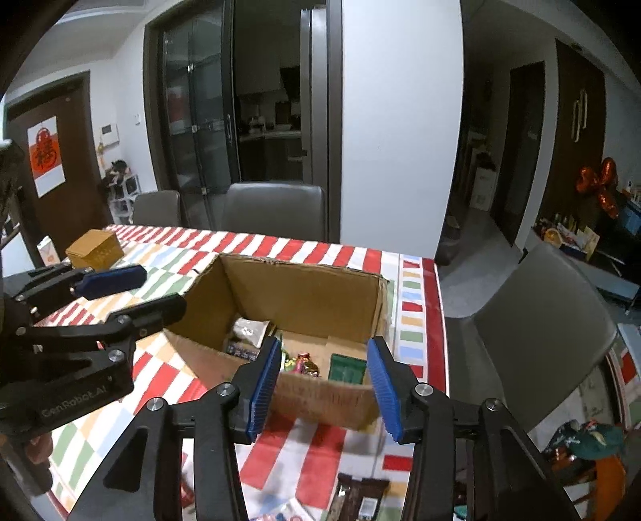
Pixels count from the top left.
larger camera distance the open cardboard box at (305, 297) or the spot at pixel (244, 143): The spot at pixel (244, 143)
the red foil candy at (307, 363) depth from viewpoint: 0.3 m
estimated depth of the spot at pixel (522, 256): 1.8 m
